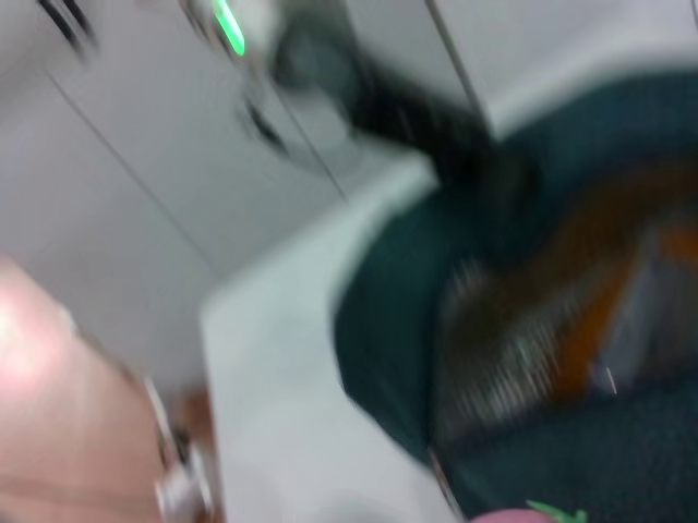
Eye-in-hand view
Q: Is the spot at pixel (110, 70) farther from the camera than the spot at pixel (9, 251), or is it the other way around? Tell me briefly.
A: I'd go with the spot at pixel (9, 251).
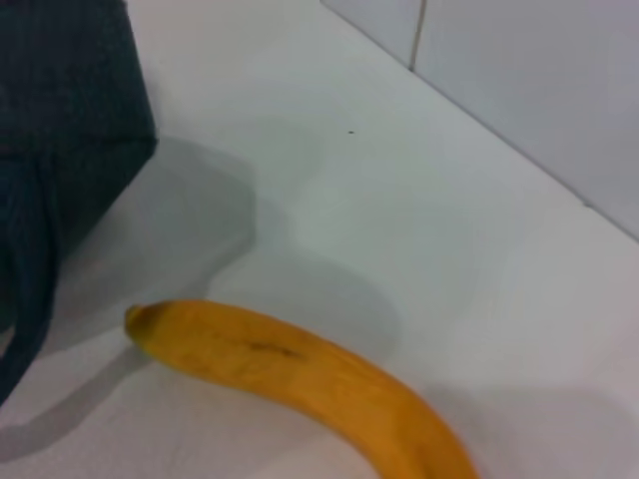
Q: Is the spot at pixel (76, 338) farther from the camera than the spot at pixel (339, 241), or is it the other way around? Tell me briefly.
A: I'd go with the spot at pixel (339, 241).
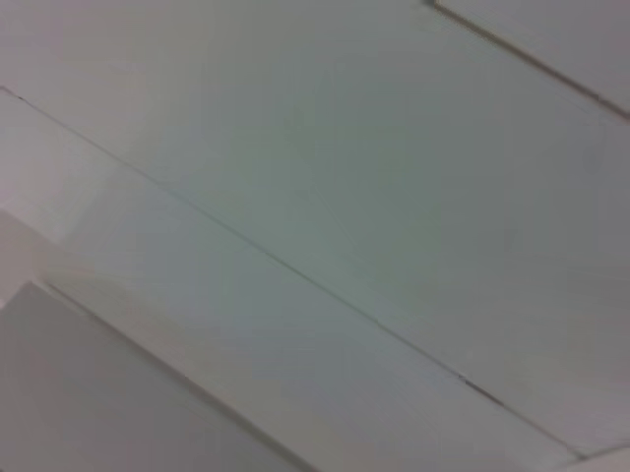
Q: Is the spot at pixel (445, 399) farther from the camera than the spot at pixel (383, 52), or is it the other way around? Tell me briefly.
A: I'd go with the spot at pixel (445, 399).
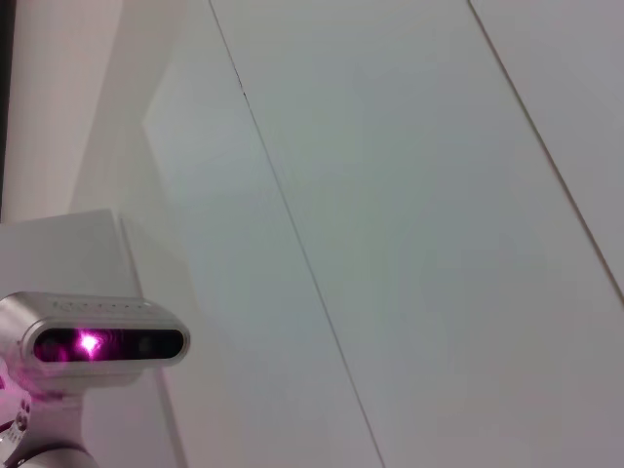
Q: Is the spot at pixel (464, 175) farther from the camera than the spot at pixel (592, 332), or is it the other way around? Tell me briefly.
A: I'd go with the spot at pixel (464, 175).
